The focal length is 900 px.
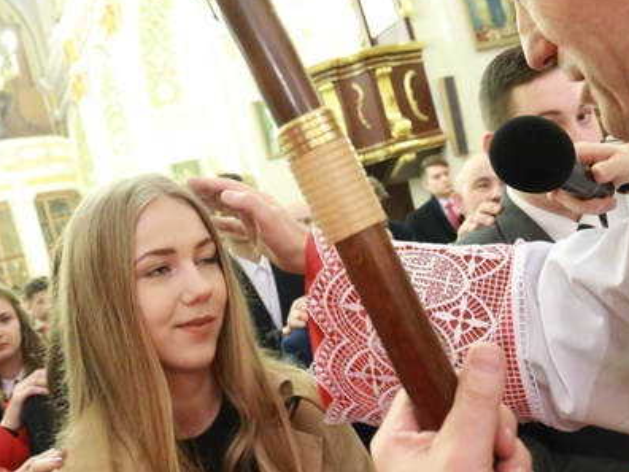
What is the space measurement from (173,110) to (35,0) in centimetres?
903

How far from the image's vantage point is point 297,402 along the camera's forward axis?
215 centimetres

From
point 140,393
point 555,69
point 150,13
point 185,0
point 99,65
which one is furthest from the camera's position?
point 99,65

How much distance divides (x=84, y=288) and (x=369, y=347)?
85 centimetres

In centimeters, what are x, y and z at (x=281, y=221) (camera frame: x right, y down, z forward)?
(-7, -3, 180)

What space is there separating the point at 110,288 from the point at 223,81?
22.8ft

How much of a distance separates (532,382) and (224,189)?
823 mm

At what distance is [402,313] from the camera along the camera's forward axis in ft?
3.06

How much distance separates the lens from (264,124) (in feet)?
28.4

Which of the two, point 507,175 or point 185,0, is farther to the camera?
point 185,0

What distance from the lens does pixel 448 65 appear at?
7.25 m

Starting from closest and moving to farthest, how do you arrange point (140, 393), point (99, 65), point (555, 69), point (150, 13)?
point (140, 393) < point (555, 69) < point (150, 13) < point (99, 65)

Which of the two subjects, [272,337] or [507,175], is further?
[272,337]

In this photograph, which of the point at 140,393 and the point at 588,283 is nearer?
the point at 588,283

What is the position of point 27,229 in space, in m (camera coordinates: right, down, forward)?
(-6.44, -0.14, 20.15)

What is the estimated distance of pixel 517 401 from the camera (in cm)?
145

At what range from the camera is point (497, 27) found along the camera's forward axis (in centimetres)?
734

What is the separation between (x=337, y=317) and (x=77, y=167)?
19982 millimetres

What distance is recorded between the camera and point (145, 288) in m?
2.08

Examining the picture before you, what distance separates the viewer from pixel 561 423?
4.86 feet

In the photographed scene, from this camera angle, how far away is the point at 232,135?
351 inches

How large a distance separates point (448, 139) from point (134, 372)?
5.59m

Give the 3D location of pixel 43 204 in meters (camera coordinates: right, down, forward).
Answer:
(-6.22, -0.73, 20.59)
